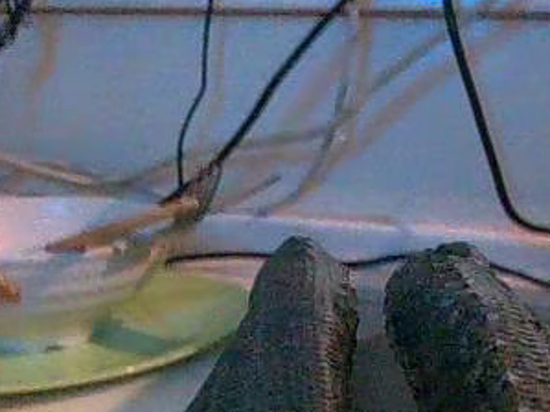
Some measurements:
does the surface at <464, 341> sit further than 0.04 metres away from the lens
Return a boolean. True
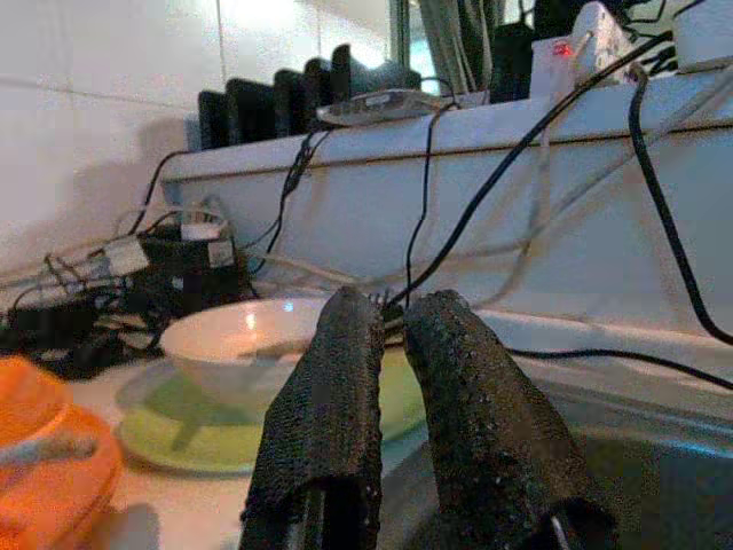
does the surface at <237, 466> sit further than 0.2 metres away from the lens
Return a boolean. True
